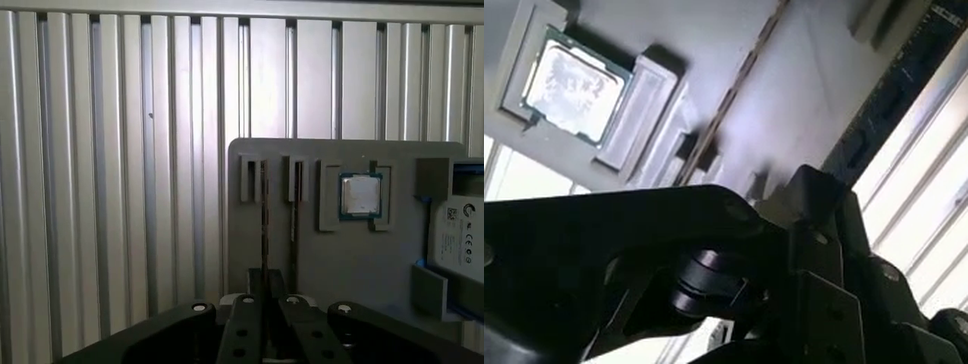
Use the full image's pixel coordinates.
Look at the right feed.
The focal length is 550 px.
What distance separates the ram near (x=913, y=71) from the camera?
Approximately 138 mm.

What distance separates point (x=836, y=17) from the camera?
Approximately 213 mm.

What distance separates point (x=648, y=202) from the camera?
Approximately 103 mm.

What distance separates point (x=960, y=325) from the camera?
Approximately 105 mm.

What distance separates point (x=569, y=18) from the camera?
Approximately 224 mm.

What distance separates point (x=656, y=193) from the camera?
Approximately 106 mm.

